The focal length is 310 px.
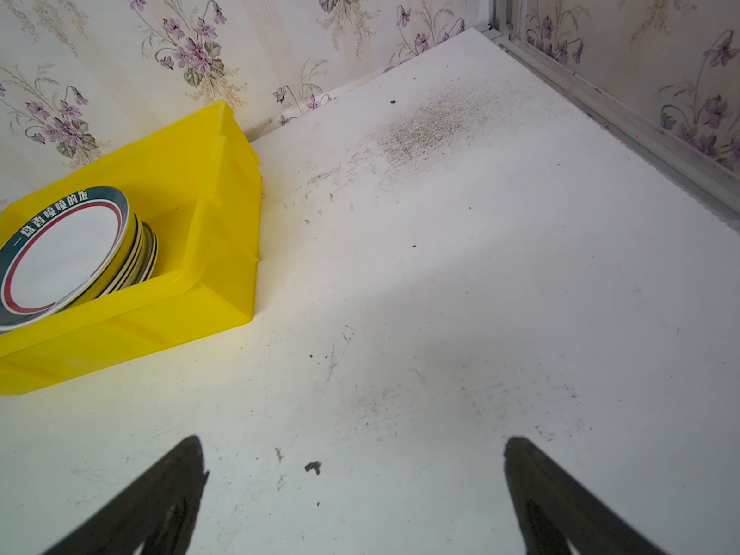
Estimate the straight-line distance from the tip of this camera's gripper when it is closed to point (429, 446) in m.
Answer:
0.13

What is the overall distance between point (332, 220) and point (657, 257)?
269 millimetres

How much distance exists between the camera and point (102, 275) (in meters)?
0.30

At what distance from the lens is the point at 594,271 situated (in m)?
0.24

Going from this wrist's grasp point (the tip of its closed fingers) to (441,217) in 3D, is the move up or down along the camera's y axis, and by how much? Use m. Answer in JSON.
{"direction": "up", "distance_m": 0.103}

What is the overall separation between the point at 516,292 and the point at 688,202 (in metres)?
0.14

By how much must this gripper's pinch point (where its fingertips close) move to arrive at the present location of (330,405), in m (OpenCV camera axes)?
(-0.024, 0.043, 0.145)

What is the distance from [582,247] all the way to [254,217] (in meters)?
0.32

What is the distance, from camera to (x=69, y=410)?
0.31 metres

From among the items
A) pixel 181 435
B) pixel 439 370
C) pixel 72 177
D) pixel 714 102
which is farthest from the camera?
pixel 72 177

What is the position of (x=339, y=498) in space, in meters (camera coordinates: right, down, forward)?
(-0.021, 0.138, 0.208)

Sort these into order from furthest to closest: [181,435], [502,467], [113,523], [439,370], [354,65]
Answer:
1. [354,65]
2. [181,435]
3. [439,370]
4. [502,467]
5. [113,523]

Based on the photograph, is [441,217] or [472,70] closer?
[441,217]

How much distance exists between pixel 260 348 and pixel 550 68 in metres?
0.49

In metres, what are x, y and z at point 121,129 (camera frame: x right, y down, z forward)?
(-0.388, -0.216, 0.458)

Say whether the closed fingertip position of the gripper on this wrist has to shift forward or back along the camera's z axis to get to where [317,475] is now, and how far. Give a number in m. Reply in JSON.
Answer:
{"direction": "forward", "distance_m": 0.123}

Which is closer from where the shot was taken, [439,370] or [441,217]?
[439,370]

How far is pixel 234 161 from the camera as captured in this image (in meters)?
0.32

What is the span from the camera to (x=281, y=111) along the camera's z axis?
499 millimetres

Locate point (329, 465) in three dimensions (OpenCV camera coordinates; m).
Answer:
(-0.029, 0.124, 0.219)

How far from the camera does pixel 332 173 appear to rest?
38.0 cm

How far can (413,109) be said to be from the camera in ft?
1.30

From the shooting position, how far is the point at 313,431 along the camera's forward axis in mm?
233

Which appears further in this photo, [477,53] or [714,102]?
[477,53]

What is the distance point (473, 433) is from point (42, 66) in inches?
25.61

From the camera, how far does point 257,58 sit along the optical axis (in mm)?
444

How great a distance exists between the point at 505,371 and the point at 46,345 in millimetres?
373
